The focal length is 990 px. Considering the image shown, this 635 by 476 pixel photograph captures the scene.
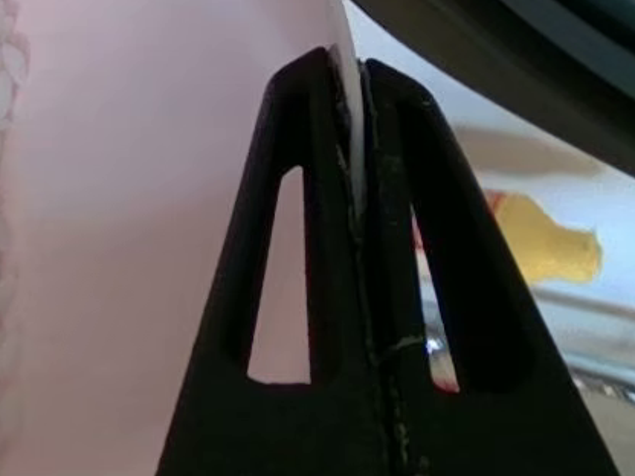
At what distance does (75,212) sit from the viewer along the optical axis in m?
0.177

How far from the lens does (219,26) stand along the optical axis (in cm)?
16.7

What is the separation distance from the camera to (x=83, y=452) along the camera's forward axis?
0.172 meters

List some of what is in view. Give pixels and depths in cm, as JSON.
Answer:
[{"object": "pink bowl", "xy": [144, 35], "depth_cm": 17.1}]

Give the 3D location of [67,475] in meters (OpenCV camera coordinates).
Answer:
(-0.044, 0.041, 0.172)

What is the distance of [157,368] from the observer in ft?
0.562

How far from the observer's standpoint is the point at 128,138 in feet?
0.572

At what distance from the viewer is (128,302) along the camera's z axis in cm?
17.4

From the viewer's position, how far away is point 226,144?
6.64 inches

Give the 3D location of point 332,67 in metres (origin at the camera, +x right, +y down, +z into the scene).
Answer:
(0.002, -0.023, 0.132)

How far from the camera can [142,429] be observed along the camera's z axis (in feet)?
0.560

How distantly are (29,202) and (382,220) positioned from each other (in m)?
0.095

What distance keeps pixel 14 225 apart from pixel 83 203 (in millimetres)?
14
